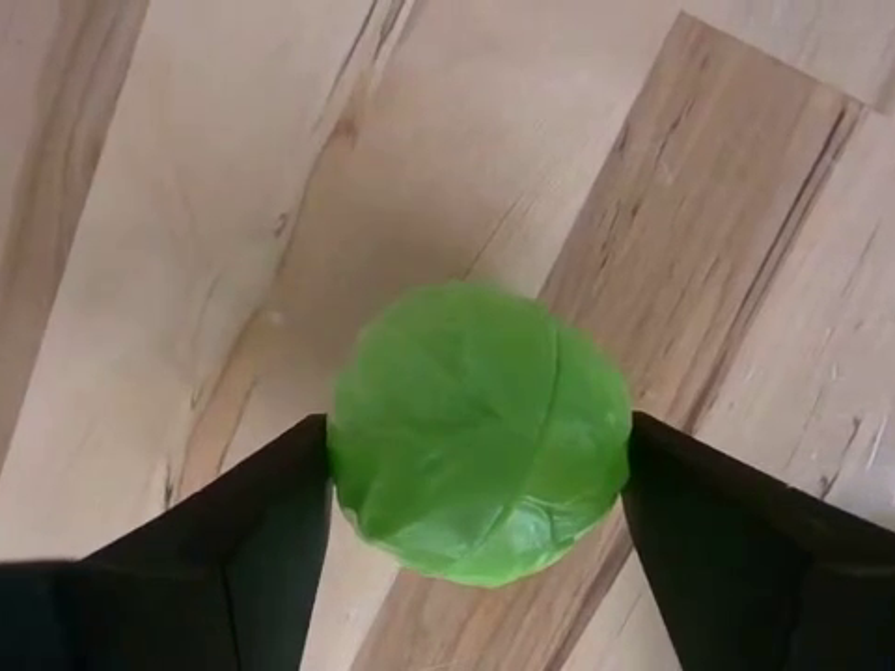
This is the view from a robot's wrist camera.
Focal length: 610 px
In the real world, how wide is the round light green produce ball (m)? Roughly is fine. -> 0.05 meters
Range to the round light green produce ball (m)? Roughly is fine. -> 0.09 meters
